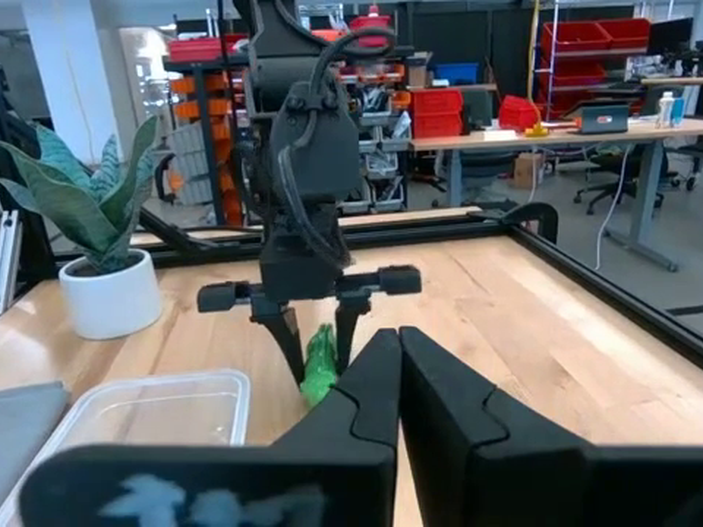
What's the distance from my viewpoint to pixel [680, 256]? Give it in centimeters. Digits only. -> 264.5
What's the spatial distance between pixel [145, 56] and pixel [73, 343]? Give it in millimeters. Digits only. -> 4733
